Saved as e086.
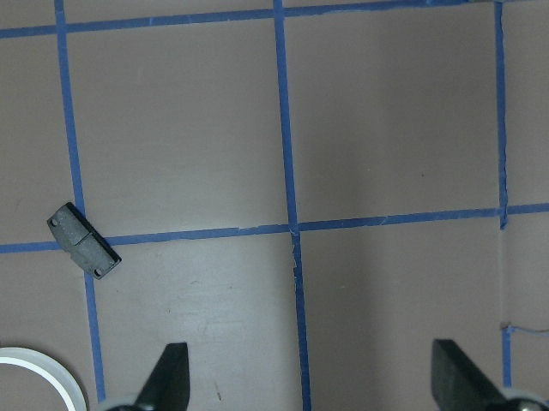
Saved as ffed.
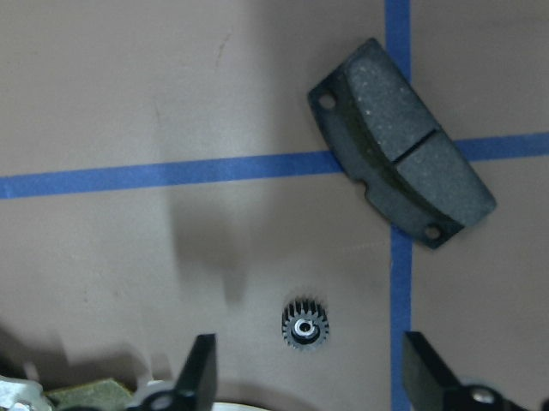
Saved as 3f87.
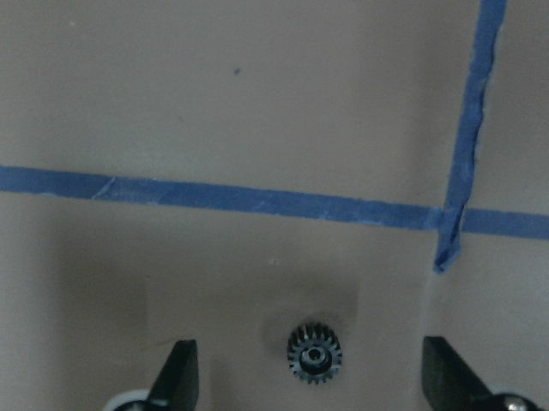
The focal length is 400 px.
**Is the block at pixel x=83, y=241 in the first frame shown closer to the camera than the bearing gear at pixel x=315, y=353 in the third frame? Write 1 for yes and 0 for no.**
0

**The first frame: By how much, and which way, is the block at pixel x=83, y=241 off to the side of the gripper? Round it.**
23 cm to the left

